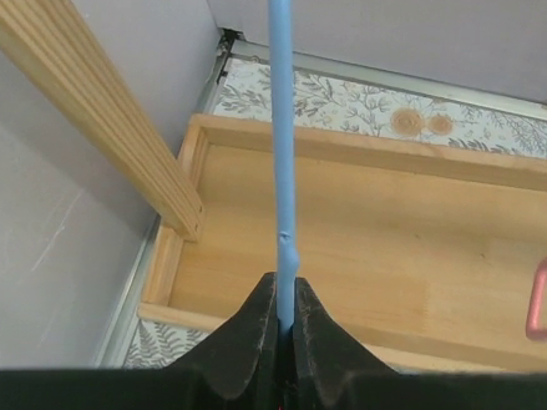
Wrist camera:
**Question:** How far into the scene is the point at column 123, row 200, counting from the camera (inches)?
**Answer:** 21.8

**Question:** Judge whether the point at column 385, row 287 lies more than 40 in away from the camera. True or false?
**Answer:** false

**Question:** Depth of the point at column 391, row 160 from the viewer (inches)?
**Answer:** 21.8

**Question:** How do the point at column 47, row 290 and the point at column 29, row 380 compare, which is closer to the camera?
**Answer:** point at column 29, row 380

**Question:** How far back from the lens is the point at column 246, row 344 (inches)?
**Answer:** 3.5

